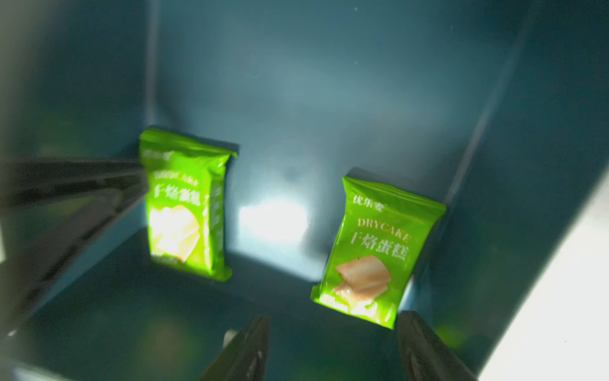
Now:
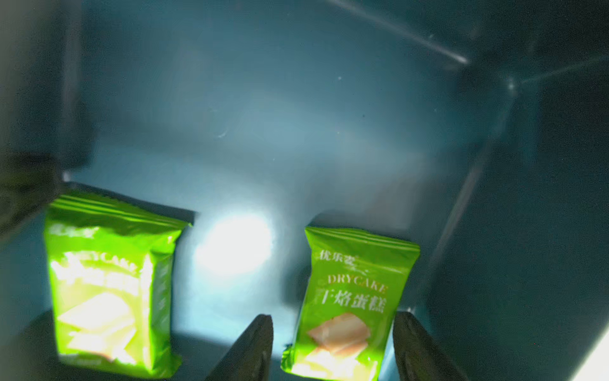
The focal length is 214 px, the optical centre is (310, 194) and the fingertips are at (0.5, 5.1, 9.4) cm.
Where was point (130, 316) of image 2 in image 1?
[195, 224]
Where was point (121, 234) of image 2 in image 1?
[188, 156]
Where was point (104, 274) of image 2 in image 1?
[178, 190]
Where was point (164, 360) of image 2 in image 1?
[219, 266]
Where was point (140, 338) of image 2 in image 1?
[203, 242]
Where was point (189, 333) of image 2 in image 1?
[237, 252]
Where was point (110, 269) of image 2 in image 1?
[182, 185]
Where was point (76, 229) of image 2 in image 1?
[159, 153]
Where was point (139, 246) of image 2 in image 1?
[200, 165]
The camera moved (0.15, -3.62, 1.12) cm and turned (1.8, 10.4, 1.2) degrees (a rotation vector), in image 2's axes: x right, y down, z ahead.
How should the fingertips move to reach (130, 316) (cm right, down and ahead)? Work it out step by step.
In image 1: (195, 224)
Lens distortion: small
Without the rotation = (195, 224) rotated by (-1.8, -10.4, -1.2) degrees = (139, 238)
Parallax in y = 238 - 316 = -78 px
Pixels from centre = 238 - 194 = 44 px
Depth = (focal length * move down - pixels from centre * move ahead) / parallax = (214 * (-3.62) - 44 * 1.12) / (-78) = (-774.68 - 49.28) / (-78) = -823.96 / (-78) = 10.6 cm
Right of the camera ≈ -9.0 cm
Down from the camera ≈ 5.7 cm
From the fingertips = (right, down, depth) - fingertips = (-9.0, 5.7, 10.6) - (0.5, 5.1, 9.4) = (-9.5, 0.6, 1.2) cm
Between the fingers? no
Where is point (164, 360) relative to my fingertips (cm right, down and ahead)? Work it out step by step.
In image 1: (219, 266)
Lens distortion: small
Without the rotation = (219, 266) rotated by (-1.8, -10.4, -1.2) degrees = (169, 284)
Parallax in y = 284 - 360 = -76 px
Pixels from centre = 284 - 194 = 90 px
Depth = (focal length * move down - pixels from centre * move ahead) / parallax = (214 * (-3.62) - 90 * 1.12) / (-76) = (-774.68 - 100.8) / (-76) = -875.48 / (-76) = 11.5 cm
Right of the camera ≈ -7.9 cm
Down from the camera ≈ 8.4 cm
From the fingertips = (right, down, depth) - fingertips = (-7.9, 8.4, 11.5) - (0.5, 5.1, 9.4) = (-8.4, 3.3, 2.1) cm
Between the fingers? no
